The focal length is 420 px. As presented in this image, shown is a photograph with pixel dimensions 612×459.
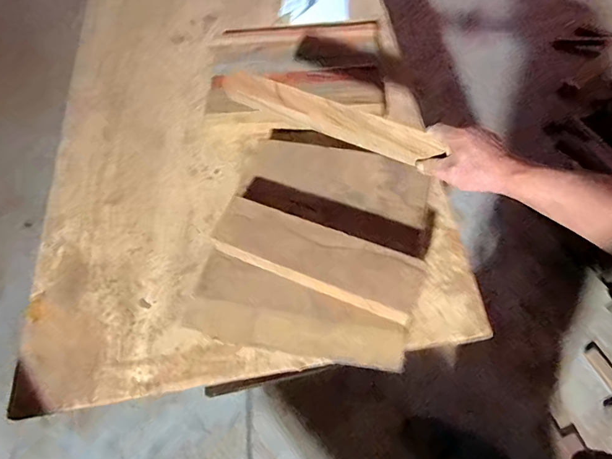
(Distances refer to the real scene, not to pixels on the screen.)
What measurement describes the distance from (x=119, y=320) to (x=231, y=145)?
0.396 meters

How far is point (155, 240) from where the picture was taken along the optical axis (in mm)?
833

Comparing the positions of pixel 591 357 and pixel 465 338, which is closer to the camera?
pixel 465 338

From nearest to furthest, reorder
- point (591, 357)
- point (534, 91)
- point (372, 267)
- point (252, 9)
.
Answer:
point (372, 267)
point (252, 9)
point (591, 357)
point (534, 91)

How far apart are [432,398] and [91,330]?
3.315 ft

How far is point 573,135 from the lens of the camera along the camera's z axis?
4.817 feet

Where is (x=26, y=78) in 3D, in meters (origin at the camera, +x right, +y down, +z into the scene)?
(-1.318, -0.717, 2.151)

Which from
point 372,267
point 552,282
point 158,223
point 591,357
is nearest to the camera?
point 372,267

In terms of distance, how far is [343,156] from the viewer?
765 millimetres

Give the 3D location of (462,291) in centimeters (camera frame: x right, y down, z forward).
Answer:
(26.4, 10.4, 69.3)

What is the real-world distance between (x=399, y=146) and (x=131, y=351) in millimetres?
545

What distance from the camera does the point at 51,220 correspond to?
88.6 centimetres

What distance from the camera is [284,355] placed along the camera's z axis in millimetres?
670

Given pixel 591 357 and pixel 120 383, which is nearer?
pixel 120 383

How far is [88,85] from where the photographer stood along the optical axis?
1.092 meters

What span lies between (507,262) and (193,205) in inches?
43.60

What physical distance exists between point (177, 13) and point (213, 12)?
94 mm

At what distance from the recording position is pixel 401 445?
50.37 inches

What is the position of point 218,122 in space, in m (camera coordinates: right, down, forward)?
(-0.183, -0.228, 0.929)

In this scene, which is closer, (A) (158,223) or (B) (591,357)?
(A) (158,223)

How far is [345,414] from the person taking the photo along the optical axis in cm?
133.1

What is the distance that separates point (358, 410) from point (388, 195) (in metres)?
0.866

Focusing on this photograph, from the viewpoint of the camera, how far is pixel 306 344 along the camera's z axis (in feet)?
2.152
